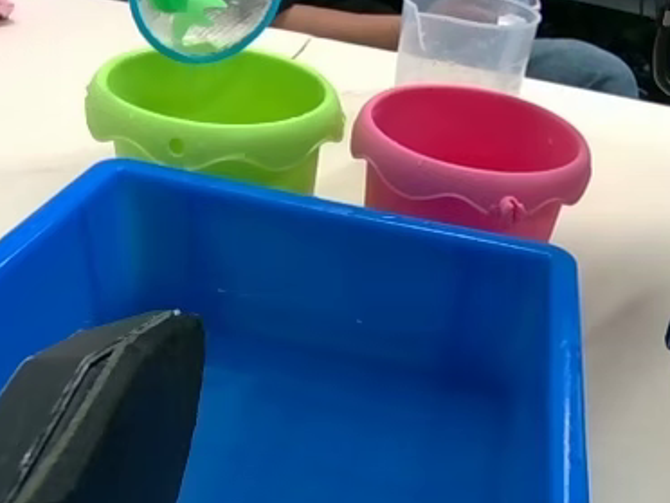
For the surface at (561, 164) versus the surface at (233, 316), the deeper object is the surface at (561, 164).
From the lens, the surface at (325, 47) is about 769 mm away.
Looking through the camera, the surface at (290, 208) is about 305 mm away.
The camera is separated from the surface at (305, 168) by 360 mm.
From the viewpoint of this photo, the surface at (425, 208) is 339 mm away.
